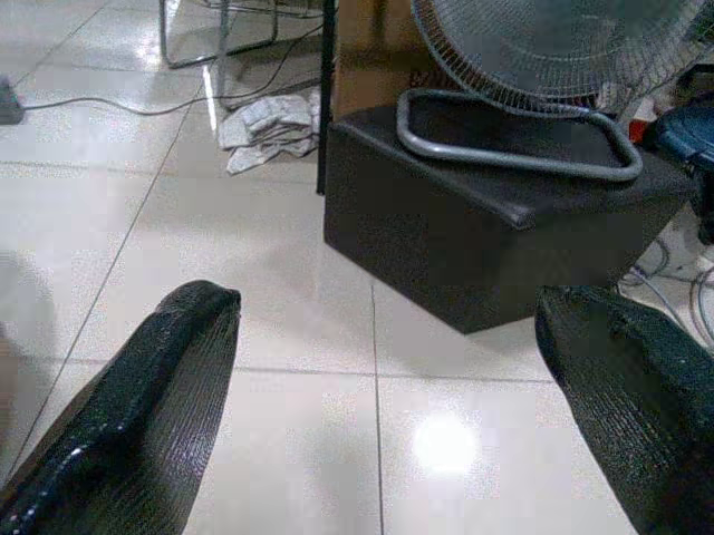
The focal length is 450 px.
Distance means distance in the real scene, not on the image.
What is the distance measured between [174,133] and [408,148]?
833 mm

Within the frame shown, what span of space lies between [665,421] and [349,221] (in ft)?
2.891

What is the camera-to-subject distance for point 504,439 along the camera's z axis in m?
0.760

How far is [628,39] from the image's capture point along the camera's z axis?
0.618m

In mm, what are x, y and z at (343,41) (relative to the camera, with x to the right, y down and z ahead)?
(-30, -508, 1048)

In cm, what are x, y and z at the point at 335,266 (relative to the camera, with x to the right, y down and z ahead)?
(-4.5, 1.0, 99.0)

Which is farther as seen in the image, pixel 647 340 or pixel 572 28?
pixel 572 28

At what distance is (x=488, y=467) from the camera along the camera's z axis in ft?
2.389

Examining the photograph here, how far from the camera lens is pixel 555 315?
0.095m

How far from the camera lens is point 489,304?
0.831m

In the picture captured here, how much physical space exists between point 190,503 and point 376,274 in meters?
0.893

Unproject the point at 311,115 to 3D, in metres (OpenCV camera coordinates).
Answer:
(-0.118, -0.392, 1.214)

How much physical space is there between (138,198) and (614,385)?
3.865ft

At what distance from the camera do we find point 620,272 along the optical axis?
3.157ft

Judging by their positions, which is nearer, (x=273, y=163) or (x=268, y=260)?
(x=268, y=260)

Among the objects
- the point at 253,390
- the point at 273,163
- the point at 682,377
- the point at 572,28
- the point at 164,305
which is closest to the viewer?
the point at 682,377

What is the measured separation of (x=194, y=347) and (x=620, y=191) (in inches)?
32.67

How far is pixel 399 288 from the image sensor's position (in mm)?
948

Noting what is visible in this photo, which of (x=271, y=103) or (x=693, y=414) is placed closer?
(x=693, y=414)

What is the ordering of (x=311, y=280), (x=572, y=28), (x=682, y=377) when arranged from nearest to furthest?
1. (x=682, y=377)
2. (x=572, y=28)
3. (x=311, y=280)

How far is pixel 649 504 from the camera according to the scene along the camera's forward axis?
70mm

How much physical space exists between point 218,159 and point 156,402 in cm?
124.7

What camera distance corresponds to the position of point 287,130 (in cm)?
122.2
